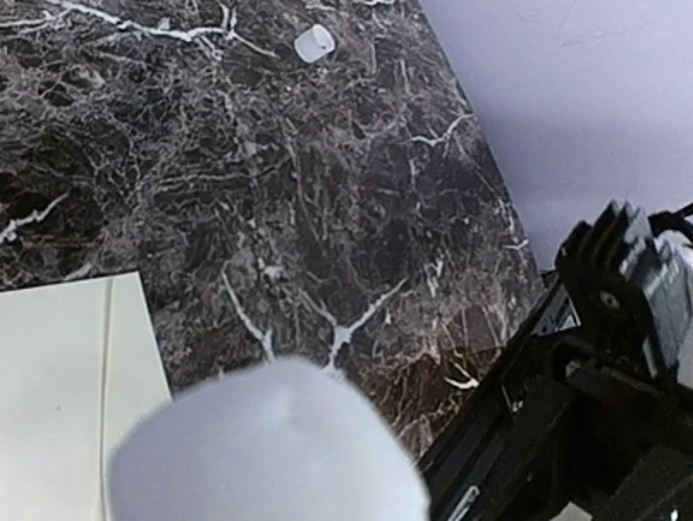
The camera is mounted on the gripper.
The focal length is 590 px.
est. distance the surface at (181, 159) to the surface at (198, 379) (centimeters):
12.2
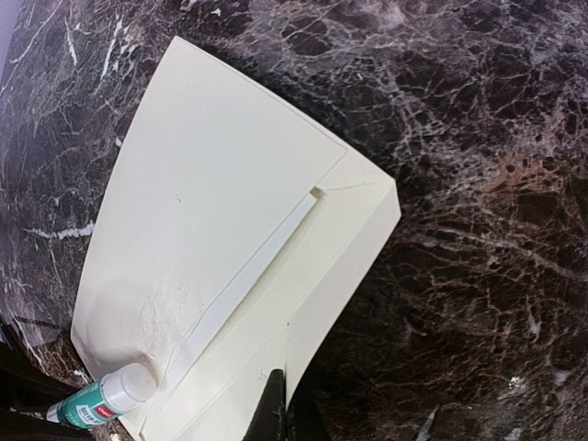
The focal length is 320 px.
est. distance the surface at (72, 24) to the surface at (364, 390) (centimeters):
31.3
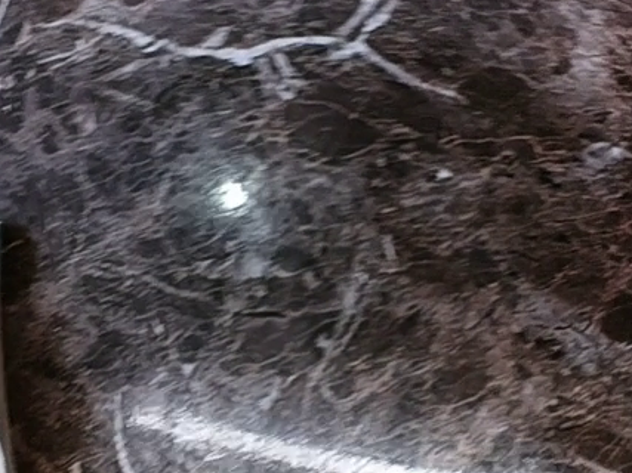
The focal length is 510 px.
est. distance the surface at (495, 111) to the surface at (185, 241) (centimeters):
12.7
